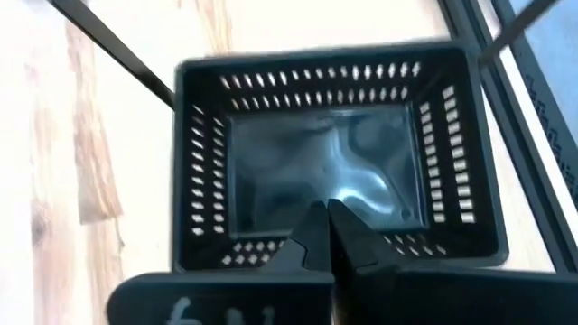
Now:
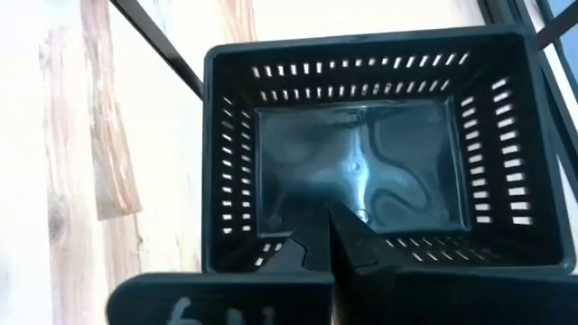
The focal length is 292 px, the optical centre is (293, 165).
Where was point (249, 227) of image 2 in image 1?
[221, 228]
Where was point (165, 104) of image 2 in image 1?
[145, 112]
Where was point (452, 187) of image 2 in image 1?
[412, 187]
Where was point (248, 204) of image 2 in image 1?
[221, 206]
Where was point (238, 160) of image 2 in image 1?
[210, 164]
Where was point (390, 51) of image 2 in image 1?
[343, 62]
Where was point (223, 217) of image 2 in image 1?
[193, 218]
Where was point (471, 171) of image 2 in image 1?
[429, 173]
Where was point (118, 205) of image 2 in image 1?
[100, 210]
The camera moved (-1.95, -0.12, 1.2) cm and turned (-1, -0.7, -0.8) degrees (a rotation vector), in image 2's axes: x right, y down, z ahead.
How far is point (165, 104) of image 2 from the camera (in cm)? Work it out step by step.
In image 1: (145, 112)
Lens distortion: small
Corrected for the turn = (145, 112) rotated by (1, 0.7, 0.8) degrees = (150, 105)
Shift in x = 150 - 165 = -15 px
Pixels from centre = 150 - 293 = -143 px
Depth = (focal length * move right - pixels from centre * move ahead) / shift = (292 * (-1.95) - (-143) * 1.2) / (-15) = (-569.4 - (-171.6)) / (-15) = -397.8 / (-15) = 26.5 cm
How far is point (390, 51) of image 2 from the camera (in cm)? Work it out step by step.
In image 1: (343, 62)
Lens distortion: small
Corrected for the turn = (343, 62) rotated by (1, 0.7, 0.8) degrees = (348, 57)
Shift in x = 348 - 390 = -42 px
Pixels from centre = 348 - 293 = 55 px
Depth = (focal length * move right - pixels from centre * move ahead) / shift = (292 * (-1.95) - 55 * 1.2) / (-42) = (-569.4 - 66) / (-42) = -635.4 / (-42) = 15.1 cm
